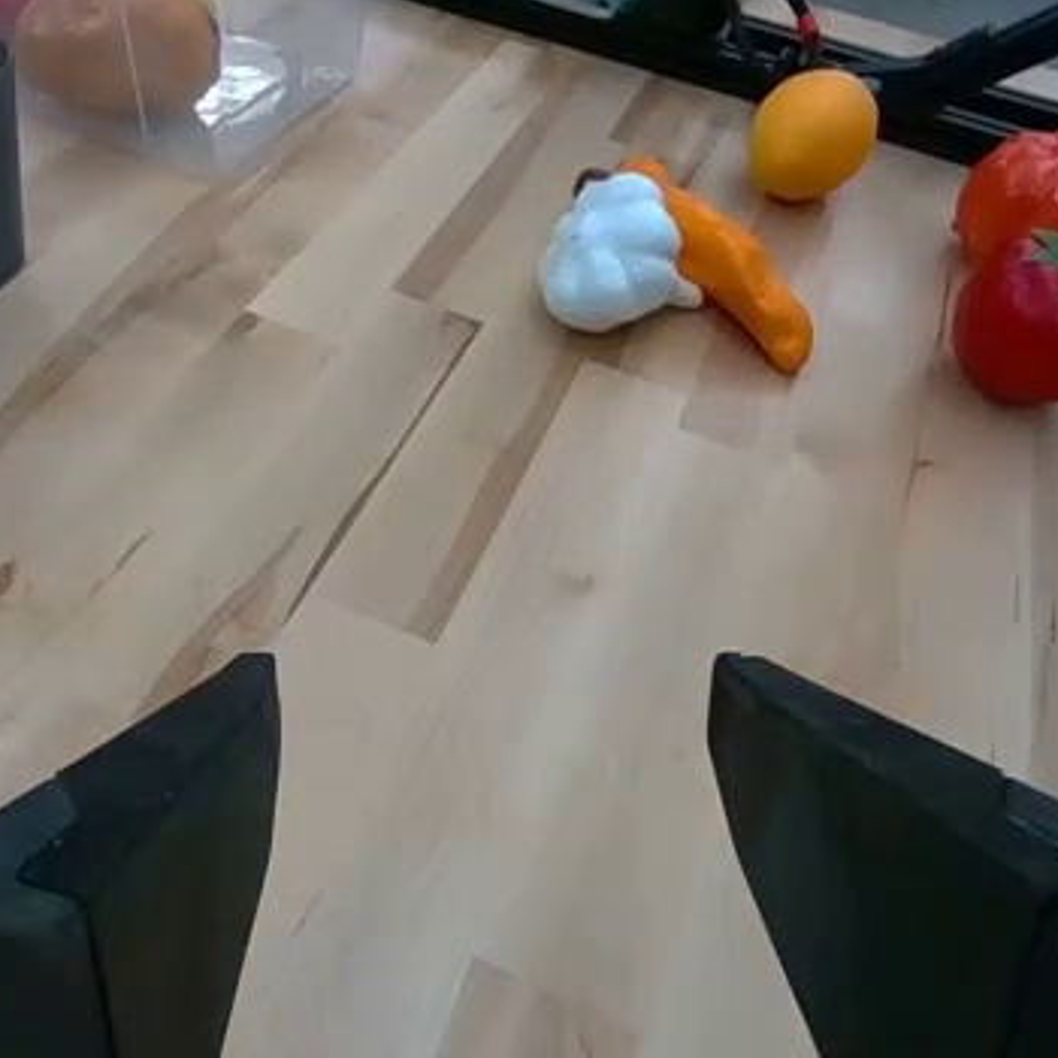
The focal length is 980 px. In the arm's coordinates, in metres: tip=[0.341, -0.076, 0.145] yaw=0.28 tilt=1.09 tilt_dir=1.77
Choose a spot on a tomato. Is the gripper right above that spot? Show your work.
Tomato: at (1056, 312)
Going straight down, the gripper lands at: (353, 1052)
Error right in the image ≈ 0.250 m
Error up in the image ≈ 0.246 m
Image right, in the arm's axes = (cos(yaw), sin(yaw)) = (cos(0.28), sin(0.28)) = (0.961, 0.276)
Image up, in the arm's axes = (-sin(yaw), cos(yaw)) = (-0.276, 0.961)
Move = error right × image right + error up × image up = 0.250 × (0.961, 0.276) + 0.246 × (-0.276, 0.961) = (0.172, 0.305) m
Goal = tip + move = (0.341, -0.076) + (0.172, 0.305) = (0.513, 0.229) m
Distance to move = √(0.172² + 0.305²) = 0.350 m
Lined up (within 0.02 m)? 0.350 ≥ 0.02, so no
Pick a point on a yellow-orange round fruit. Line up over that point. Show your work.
Yellow-orange round fruit: at (814, 125)
Going straight down, the gripper lands at: (353, 1052)
Error right in the image ≈ 0.198 m
Error up in the image ≈ 0.391 m
Image right, in the arm's axes = (cos(yaw), sin(yaw)) = (cos(0.28), sin(0.28)) = (0.961, 0.276)
Image up, in the arm's axes = (-sin(yaw), cos(yaw)) = (-0.276, 0.961)
Move = error right × image right + error up × image up = 0.198 × (0.961, 0.276) + 0.391 × (-0.276, 0.961) = (0.082, 0.430) m
Goal = tip + move = (0.341, -0.076) + (0.082, 0.430) = (0.423, 0.354) m
Distance to move = √(0.082² + 0.430²) = 0.438 m
Lined up before the move (within 0.02 m)? 0.438 ≥ 0.02, so no
